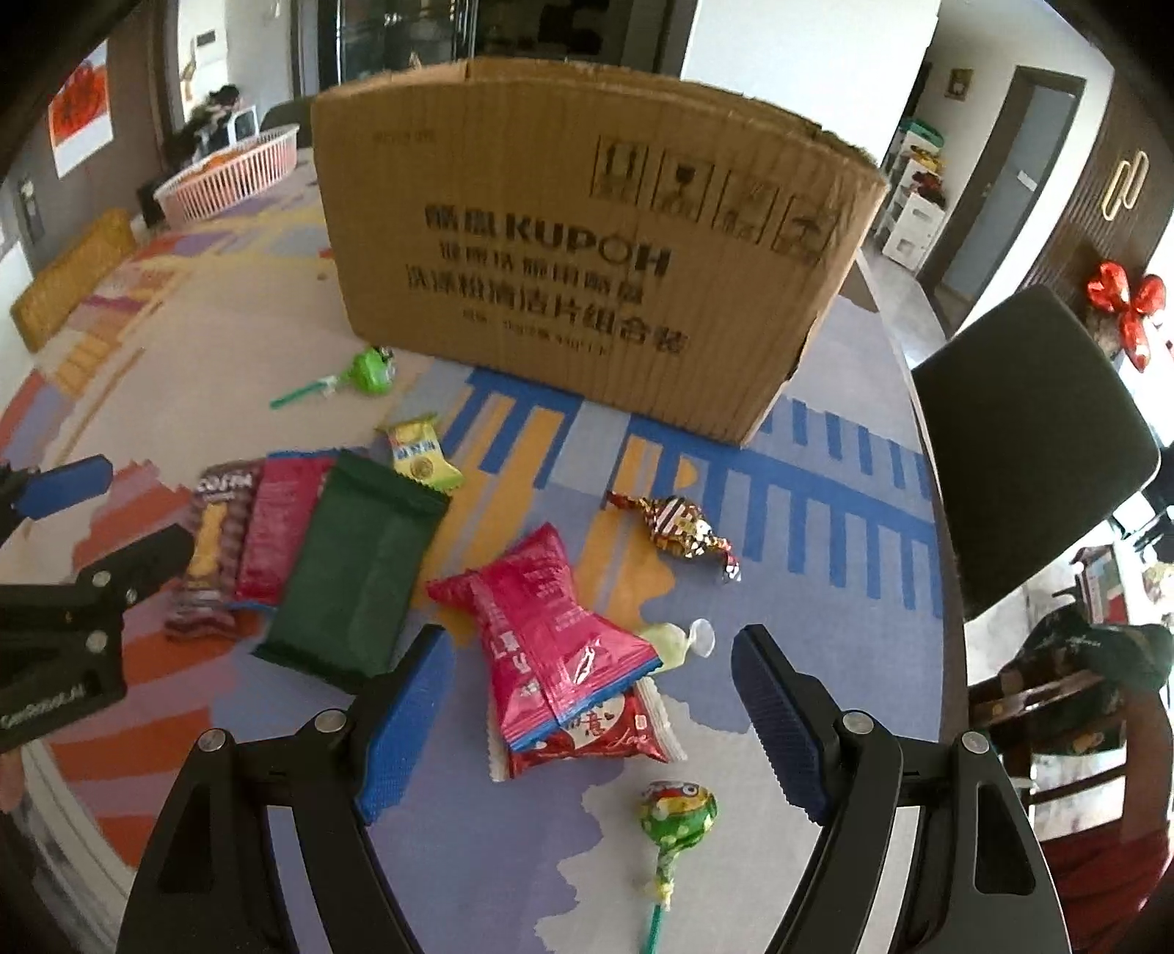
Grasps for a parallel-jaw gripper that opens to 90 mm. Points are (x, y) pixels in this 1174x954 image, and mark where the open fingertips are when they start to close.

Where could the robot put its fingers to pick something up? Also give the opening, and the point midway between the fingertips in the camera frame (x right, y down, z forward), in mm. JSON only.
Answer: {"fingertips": [[429, 721], [619, 579]], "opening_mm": 87, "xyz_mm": [-23, 51, 152]}

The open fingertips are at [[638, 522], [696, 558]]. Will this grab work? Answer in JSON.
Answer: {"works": false, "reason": "too_narrow"}

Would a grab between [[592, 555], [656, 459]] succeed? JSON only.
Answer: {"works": false, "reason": "blocked"}

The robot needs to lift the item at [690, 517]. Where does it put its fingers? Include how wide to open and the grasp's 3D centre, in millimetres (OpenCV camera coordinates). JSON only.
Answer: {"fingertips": [[601, 482], [746, 576]], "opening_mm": 74, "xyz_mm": [34, 10, 188]}

